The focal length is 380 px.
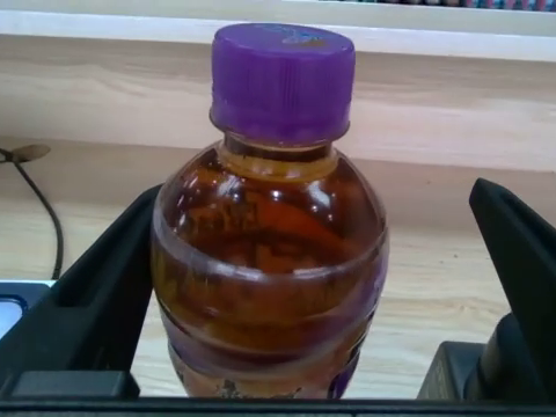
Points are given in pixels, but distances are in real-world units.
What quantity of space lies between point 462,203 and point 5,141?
58.4 cm

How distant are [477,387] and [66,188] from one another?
1.466ft

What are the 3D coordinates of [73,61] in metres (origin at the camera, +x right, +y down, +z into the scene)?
(-0.243, -0.175, 0.463)

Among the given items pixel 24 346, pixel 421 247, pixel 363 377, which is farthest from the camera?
pixel 421 247

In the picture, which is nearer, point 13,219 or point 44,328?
point 44,328

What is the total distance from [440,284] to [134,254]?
290 mm

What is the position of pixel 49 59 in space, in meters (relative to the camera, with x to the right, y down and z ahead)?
(-0.273, -0.178, 0.466)

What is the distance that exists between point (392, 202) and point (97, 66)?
14.95 inches

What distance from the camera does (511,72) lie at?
0.39 m

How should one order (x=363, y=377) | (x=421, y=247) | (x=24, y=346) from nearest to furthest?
(x=24, y=346) → (x=363, y=377) → (x=421, y=247)

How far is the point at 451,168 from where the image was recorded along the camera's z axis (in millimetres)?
463

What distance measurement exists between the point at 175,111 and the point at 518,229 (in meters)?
0.45

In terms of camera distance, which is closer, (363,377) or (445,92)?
(363,377)

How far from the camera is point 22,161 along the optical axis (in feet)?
1.59

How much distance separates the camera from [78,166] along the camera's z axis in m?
0.48

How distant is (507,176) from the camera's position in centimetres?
45.0

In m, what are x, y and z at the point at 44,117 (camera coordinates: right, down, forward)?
(-0.306, -0.120, 0.514)

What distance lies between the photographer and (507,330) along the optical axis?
0.12 metres

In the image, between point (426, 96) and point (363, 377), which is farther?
point (426, 96)

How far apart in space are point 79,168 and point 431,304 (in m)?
0.42

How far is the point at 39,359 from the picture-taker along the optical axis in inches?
2.60

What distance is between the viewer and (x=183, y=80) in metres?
0.46

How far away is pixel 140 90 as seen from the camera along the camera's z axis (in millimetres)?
475
